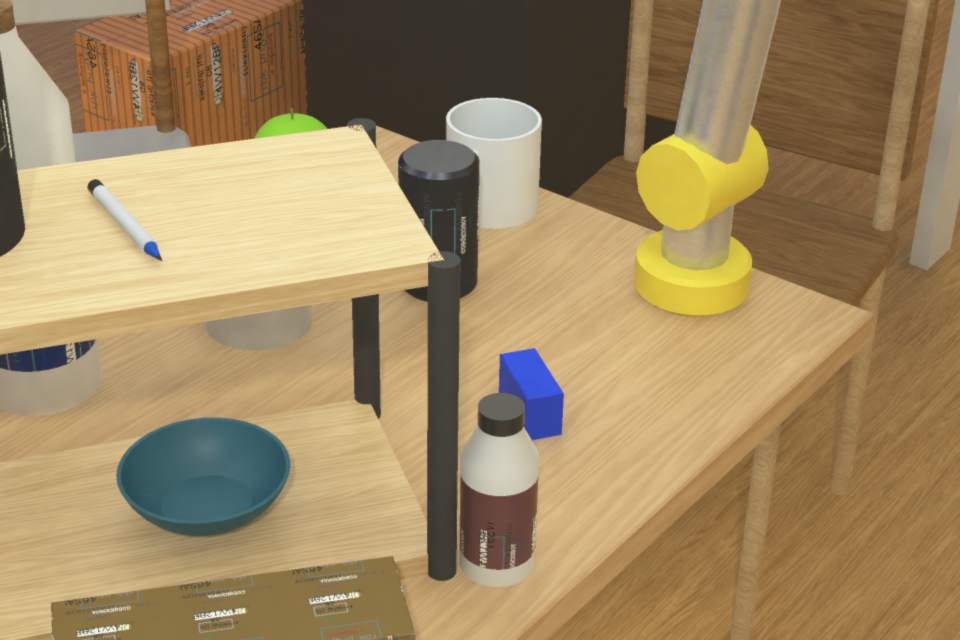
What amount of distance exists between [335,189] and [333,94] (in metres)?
1.826

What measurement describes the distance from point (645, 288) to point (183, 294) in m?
0.545

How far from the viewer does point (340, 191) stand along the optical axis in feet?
3.642

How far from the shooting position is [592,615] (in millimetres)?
2409

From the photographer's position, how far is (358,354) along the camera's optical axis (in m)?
1.282

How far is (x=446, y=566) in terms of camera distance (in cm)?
115.9

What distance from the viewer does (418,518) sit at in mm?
1194

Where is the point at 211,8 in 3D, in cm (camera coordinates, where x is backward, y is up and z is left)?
(-305.8, 54.5, 47.0)

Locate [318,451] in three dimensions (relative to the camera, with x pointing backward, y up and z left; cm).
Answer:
(-125.5, -9.4, 11.6)

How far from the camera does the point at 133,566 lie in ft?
3.765

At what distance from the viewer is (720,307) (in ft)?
4.725

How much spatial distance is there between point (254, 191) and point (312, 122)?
19.07 inches

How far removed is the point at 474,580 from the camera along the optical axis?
45.87 inches

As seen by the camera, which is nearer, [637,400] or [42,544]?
[42,544]

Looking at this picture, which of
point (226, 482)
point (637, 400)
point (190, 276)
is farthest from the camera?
point (637, 400)

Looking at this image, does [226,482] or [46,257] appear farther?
[226,482]

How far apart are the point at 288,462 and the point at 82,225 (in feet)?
0.741

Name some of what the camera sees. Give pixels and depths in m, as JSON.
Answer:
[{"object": "bowl", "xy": [203, 475], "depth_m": 1.223}, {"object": "bottle", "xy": [498, 495], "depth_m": 1.120}]
